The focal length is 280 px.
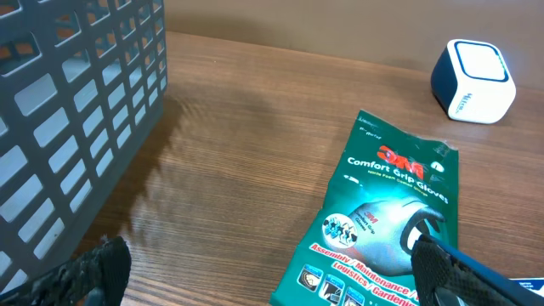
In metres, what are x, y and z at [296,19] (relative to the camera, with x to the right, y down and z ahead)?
(0.047, -0.266, 0.546)

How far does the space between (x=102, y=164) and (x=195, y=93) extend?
8.50 inches

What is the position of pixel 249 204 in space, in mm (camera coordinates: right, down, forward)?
(-24, 52, 285)

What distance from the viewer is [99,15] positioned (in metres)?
0.20

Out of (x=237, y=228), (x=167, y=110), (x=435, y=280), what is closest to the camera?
(x=435, y=280)

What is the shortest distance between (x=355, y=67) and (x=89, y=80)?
47.7 cm

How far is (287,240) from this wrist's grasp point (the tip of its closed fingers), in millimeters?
172

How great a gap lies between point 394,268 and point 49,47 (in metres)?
0.28

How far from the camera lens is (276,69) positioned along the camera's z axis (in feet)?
1.67

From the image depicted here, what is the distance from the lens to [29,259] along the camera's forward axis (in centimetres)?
16.8

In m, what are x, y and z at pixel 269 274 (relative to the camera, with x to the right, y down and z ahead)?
(-0.002, 0.103, 0.235)

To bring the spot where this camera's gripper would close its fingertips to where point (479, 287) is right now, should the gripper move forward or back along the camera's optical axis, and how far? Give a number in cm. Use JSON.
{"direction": "back", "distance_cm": 3.0}

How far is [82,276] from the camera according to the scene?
2.75 inches

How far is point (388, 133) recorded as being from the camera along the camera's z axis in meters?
0.36

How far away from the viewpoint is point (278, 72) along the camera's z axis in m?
0.50

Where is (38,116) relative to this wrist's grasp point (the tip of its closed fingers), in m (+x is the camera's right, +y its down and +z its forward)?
(-0.130, -0.055, 0.057)

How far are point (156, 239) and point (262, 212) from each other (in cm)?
10.1

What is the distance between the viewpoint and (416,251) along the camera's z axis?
0.09m

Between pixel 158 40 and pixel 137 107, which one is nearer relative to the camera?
pixel 137 107

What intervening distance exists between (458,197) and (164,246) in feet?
1.06

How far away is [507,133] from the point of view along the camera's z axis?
42.7cm

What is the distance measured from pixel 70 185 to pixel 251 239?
151mm

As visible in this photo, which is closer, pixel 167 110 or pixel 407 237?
pixel 407 237

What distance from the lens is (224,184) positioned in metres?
0.30

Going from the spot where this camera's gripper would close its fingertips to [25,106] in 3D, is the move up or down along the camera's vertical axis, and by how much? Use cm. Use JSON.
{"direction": "up", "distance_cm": 6.1}

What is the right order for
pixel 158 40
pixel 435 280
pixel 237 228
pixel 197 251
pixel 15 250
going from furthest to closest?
pixel 158 40, pixel 237 228, pixel 197 251, pixel 15 250, pixel 435 280

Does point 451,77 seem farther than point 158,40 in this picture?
Yes
